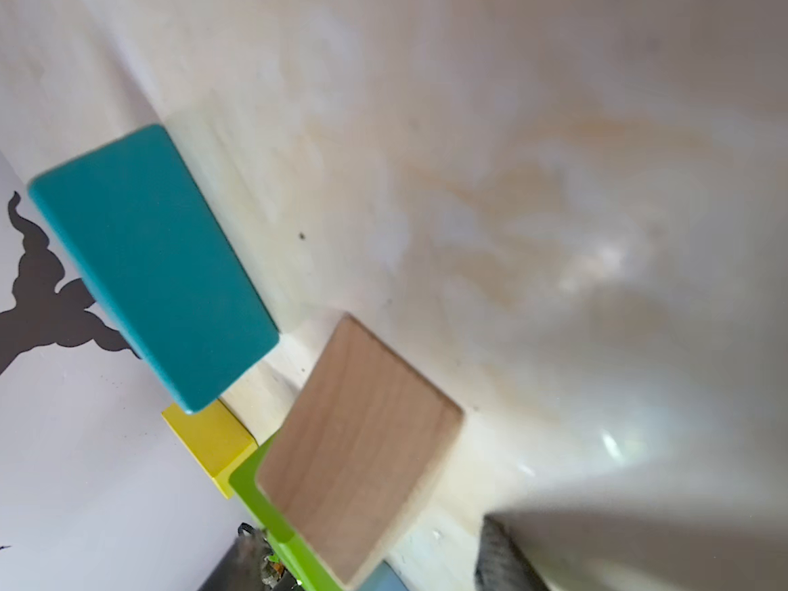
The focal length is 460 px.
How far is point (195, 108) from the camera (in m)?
0.086
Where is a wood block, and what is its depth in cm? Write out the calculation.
Position in the image: (370, 428)
Endpoints: (303, 537), (406, 363)
Size in pixels = sqrt((406 - 303)^2 + (537 - 363)^2) = 202 px
True size: about 3.8 cm
Depth = focal length * true size / size in pixels = 460 * 3.8 / 202 = 8.7 cm
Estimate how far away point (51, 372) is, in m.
0.543
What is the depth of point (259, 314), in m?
0.117
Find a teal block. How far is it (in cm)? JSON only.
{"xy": [126, 211], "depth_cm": 9.7}
